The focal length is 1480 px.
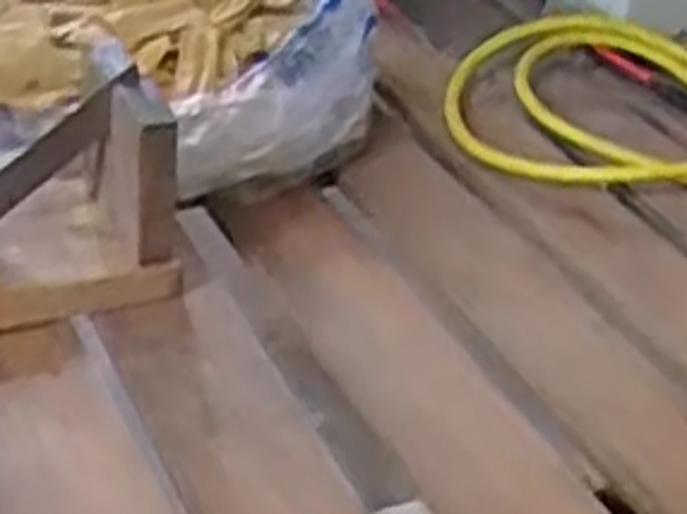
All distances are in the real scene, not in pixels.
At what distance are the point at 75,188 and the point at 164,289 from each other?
0.06 m

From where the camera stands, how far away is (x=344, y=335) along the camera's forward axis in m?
0.64

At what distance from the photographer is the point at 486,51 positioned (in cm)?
86.5

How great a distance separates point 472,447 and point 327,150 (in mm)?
221

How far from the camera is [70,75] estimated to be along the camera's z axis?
75.1 cm

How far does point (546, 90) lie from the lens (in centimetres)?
90.2

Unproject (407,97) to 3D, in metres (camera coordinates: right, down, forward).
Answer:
(0.036, -0.090, 0.825)

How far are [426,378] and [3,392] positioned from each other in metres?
0.17

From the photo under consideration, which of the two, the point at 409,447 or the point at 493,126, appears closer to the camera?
the point at 409,447

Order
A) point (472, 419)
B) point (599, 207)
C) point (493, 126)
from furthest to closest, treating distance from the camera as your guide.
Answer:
point (493, 126), point (599, 207), point (472, 419)

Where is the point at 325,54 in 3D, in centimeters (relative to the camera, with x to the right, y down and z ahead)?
(-1.0, -10.7, 77.6)

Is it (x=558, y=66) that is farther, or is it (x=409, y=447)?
(x=558, y=66)

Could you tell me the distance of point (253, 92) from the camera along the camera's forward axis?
0.73 m

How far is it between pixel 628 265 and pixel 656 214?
0.06m

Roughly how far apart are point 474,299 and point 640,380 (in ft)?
0.28

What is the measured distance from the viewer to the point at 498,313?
0.67 m

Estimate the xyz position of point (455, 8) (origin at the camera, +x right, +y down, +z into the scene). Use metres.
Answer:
(0.080, -0.177, 1.044)

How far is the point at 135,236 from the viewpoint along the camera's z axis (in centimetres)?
62.6

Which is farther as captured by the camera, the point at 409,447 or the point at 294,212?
the point at 294,212

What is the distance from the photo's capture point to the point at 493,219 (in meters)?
0.74

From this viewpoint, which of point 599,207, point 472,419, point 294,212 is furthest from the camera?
point 599,207

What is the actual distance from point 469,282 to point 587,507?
6.19 inches

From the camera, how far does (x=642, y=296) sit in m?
0.70
